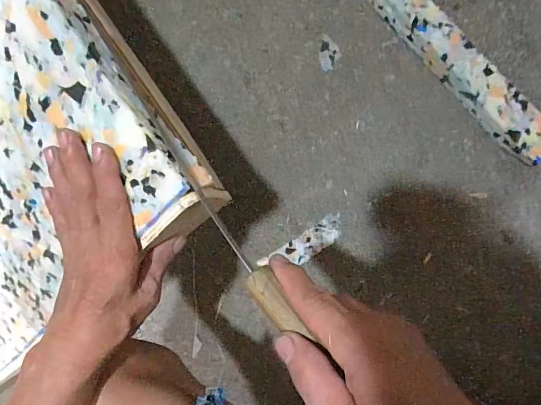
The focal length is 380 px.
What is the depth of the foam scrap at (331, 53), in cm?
53.6
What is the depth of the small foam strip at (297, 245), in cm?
55.3
